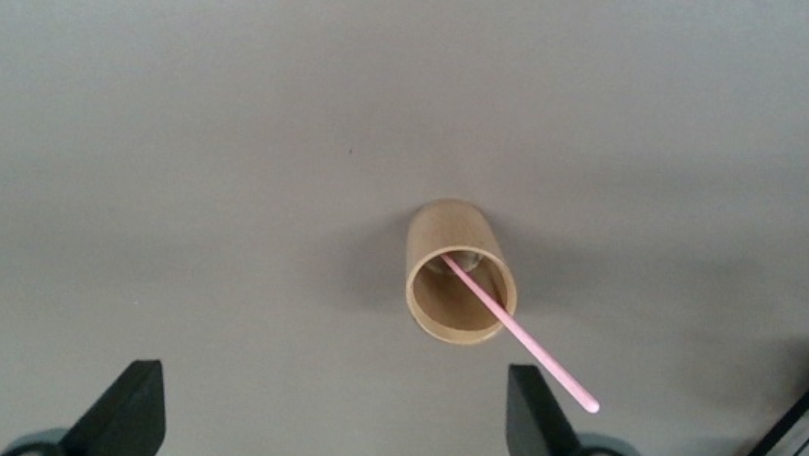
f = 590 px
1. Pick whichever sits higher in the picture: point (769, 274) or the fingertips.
point (769, 274)
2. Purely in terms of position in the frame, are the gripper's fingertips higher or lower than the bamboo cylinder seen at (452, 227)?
lower
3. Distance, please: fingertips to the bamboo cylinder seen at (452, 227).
approximately 306mm
